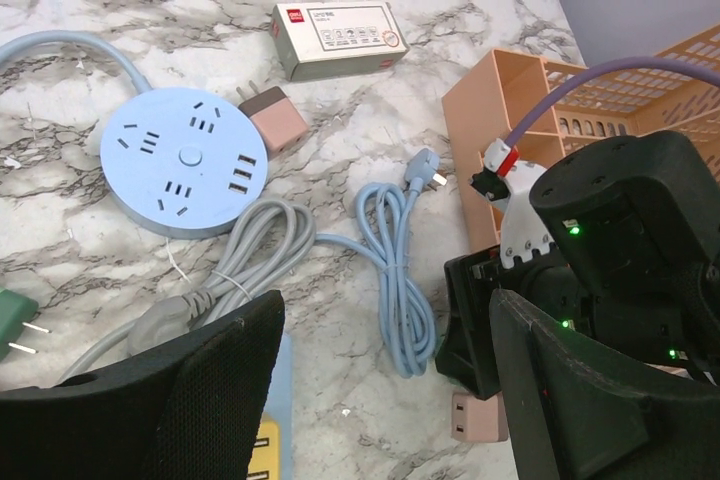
An arrow drawn on the photo from the light blue power strip to the green USB charger plug points which way horizontally, left or right?
Answer: Left
Suppose a camera move to centre the green USB charger plug is too small. Which side of centre will the green USB charger plug still be on, right or left?
Answer: Left
To reach the round blue socket from the image centre, should the gripper move towards or away from the image's right edge?
Answer: Away from
